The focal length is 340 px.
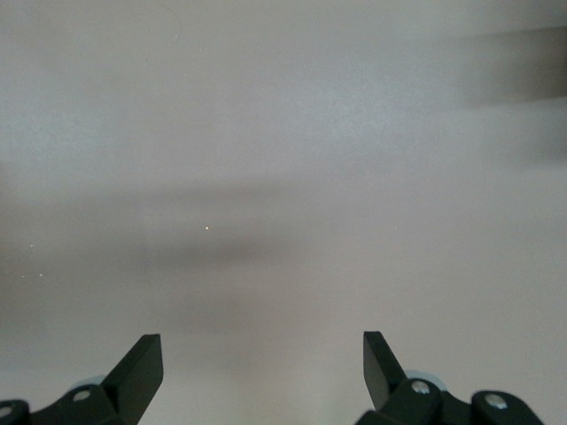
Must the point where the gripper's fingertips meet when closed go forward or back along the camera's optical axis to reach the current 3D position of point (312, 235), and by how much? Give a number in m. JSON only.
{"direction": "forward", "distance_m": 0.410}

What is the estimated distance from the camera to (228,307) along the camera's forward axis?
0.606 metres

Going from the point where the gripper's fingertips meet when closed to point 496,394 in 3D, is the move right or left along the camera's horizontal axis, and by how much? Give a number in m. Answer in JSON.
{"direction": "right", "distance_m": 0.071}

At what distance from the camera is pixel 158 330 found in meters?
0.620

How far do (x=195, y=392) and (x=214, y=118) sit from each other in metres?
0.504

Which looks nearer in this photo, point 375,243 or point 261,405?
point 375,243

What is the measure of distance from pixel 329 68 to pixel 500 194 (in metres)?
0.340

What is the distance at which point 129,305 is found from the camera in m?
0.613

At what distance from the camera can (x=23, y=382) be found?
653 millimetres

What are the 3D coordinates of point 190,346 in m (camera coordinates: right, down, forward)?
(-0.175, 0.243, 0.625)

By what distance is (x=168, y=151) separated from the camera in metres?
0.555

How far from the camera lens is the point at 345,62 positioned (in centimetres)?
51.7

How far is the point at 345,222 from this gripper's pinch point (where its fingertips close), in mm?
420

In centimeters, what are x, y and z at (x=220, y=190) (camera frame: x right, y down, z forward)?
(-10.8, -3.8, 56.5)

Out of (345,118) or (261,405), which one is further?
(261,405)

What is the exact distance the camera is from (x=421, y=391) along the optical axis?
0.101 m

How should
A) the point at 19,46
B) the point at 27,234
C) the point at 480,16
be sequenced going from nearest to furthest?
the point at 480,16 < the point at 19,46 < the point at 27,234

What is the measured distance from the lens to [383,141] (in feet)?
1.767

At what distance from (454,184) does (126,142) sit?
53.5 cm

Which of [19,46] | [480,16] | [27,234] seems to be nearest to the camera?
[480,16]

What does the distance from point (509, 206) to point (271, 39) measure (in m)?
0.461

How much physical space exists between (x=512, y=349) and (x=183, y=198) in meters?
0.629

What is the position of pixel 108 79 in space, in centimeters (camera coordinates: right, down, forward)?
(-27.9, -21.2, 53.6)

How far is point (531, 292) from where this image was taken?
578mm

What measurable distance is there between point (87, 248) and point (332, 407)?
532 millimetres

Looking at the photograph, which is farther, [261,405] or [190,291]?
[261,405]

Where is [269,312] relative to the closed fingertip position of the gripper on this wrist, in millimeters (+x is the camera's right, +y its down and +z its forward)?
(-17, 115, 441)
